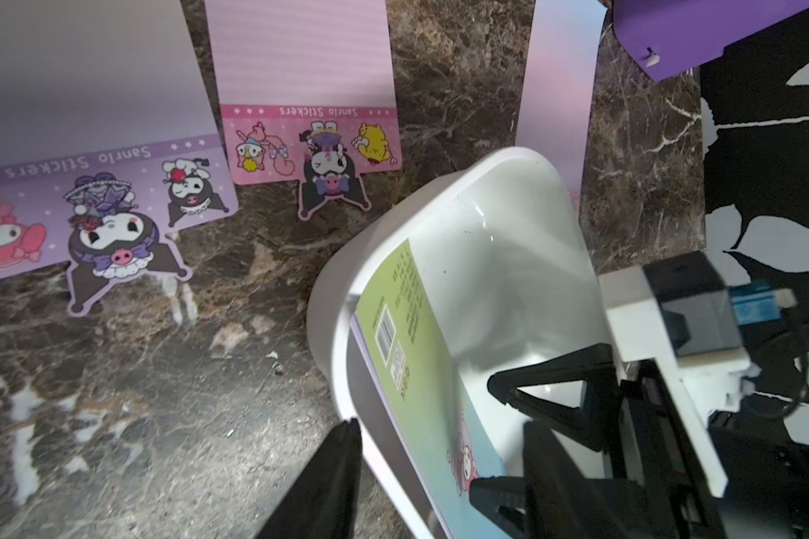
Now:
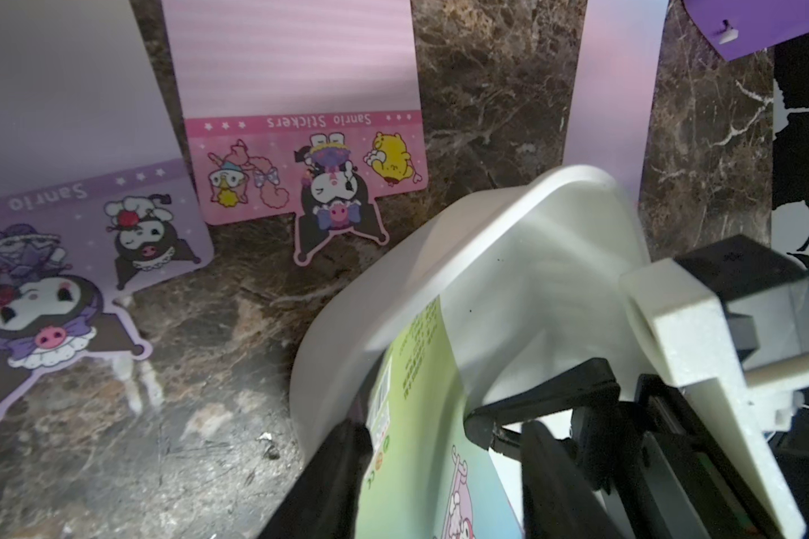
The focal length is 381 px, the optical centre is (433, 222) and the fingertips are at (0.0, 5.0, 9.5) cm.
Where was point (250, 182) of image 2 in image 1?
[266, 154]
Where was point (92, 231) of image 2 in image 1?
[153, 182]
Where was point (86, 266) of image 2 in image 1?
[148, 207]
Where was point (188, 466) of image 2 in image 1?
[214, 371]
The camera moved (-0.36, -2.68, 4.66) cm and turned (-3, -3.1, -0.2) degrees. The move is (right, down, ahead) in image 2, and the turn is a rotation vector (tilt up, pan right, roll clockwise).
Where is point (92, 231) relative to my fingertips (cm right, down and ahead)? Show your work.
Match in image 1: (153, 182)
Lens distortion: small
Corrected for the turn = (153, 182) rotated by (3, 3.1, 0.2) degrees = (182, 163)
Disparity in x = 182 - 92 = 90 px
Pixels from centre = 182 - 433 = -251 px
Depth = (focal length * move right - pixels from centre * move ahead) / disparity = (381 * (-0.36) - (-251) * 4.66) / 90 = (-137.16 - (-1169.66)) / 90 = 1032.5 / 90 = 11.5 cm
Right of the camera = (x - centre x) * depth / focal length = (92 - 433) * 11.5 / 381 = -10.3 cm
Down from the camera = (y - centre y) * depth / focal length = (231 - 222) * 11.5 / 381 = 0.3 cm
Offset = (right, down, depth) - fingertips = (-10.3, 0.3, 11.5) - (0.0, 5.0, 9.5) = (-10.3, -4.7, 2.0) cm
Is that point where the fingertips would close? no
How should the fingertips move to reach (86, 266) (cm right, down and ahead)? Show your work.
Match in image 1: (148, 207)
Lens distortion: small
Corrected for the turn = (148, 207) rotated by (3, 3.1, 0.2) degrees = (178, 187)
Disparity in x = 178 - 86 = 92 px
Pixels from centre = 178 - 433 = -255 px
Depth = (focal length * move right - pixels from centre * move ahead) / disparity = (381 * (-0.36) - (-255) * 4.66) / 92 = (-137.16 - (-1188.3)) / 92 = 1051.14 / 92 = 11.4 cm
Right of the camera = (x - centre x) * depth / focal length = (86 - 433) * 11.4 / 381 = -10.4 cm
Down from the camera = (y - centre y) * depth / focal length = (266 - 222) * 11.4 / 381 = 1.3 cm
Offset = (right, down, depth) - fingertips = (-10.4, 1.3, 11.4) - (0.0, 5.0, 9.5) = (-10.4, -3.7, 1.9) cm
Is that point where the fingertips would close? no
